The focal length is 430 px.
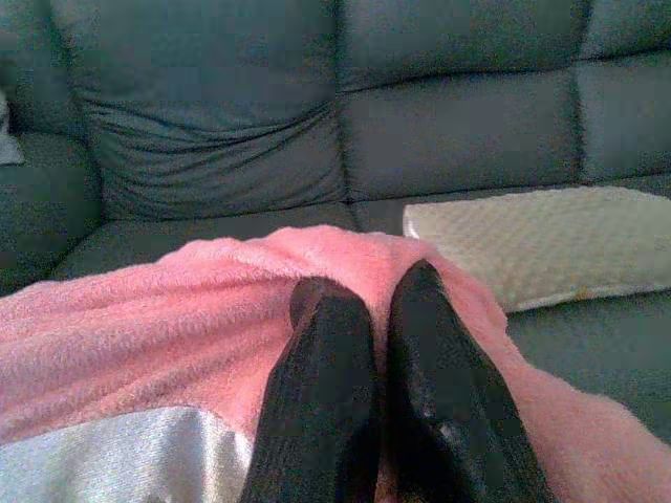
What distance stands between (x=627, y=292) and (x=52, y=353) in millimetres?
602

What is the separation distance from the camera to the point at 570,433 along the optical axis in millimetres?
72

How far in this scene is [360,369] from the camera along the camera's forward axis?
62 millimetres

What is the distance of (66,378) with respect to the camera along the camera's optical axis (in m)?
0.098

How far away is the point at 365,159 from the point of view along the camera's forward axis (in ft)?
2.863

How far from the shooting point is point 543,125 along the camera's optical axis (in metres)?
0.872

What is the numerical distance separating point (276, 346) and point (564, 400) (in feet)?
0.201

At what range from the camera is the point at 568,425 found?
2.88 inches

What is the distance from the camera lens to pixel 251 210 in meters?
0.836

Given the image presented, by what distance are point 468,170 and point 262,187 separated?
1.384 feet

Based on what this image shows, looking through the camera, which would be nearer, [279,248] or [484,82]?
[279,248]

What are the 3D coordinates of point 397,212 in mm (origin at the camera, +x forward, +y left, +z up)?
(819, -122, 67)

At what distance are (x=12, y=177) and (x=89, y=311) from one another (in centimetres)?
75.8

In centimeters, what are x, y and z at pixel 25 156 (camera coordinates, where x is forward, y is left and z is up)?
(74.8, 55.5, 16.1)

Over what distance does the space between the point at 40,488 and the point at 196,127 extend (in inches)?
30.71

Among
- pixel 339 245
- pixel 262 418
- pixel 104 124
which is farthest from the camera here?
pixel 104 124

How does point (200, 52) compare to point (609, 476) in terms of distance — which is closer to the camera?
point (609, 476)

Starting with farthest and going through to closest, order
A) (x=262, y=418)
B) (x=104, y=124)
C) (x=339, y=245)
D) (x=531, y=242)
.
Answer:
(x=104, y=124)
(x=531, y=242)
(x=339, y=245)
(x=262, y=418)

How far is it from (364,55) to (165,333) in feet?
2.782

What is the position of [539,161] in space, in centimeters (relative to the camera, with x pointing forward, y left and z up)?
(88.0, -42.9, 17.8)

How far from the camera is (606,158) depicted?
88.1 cm

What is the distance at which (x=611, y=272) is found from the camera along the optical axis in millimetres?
524

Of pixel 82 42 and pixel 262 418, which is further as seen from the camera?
pixel 82 42
